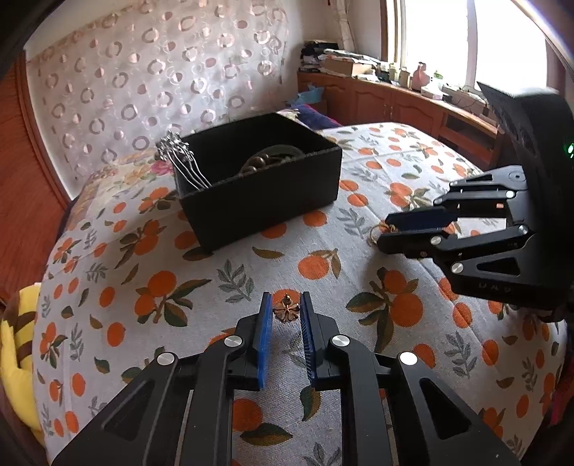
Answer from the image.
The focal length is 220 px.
Q1. quick check: the spot at (327,281) or the spot at (329,99) closer to cam? Reply in plain English.
A1. Looks like the spot at (327,281).

Q2. Checking: how far is the black open box at (260,179) from the spot at (327,281)? A rough figure will do. Reply in plain English.
A2. I get 83 mm.

Q3. Depth to the small bronze flower-shaped earring at (286,310), please. A rough figure will do. Reply in plain English.
A3. Its depth is about 131 mm.

Q4. The black open box at (260,179) — depth? A rough figure will do. Reply in plain English.
A4. About 144 mm.

Q5. Ranking the spot at (414,252) and the spot at (339,122) by distance from the camera, which comes out farther? Reply in plain English.
A5. That's the spot at (339,122).

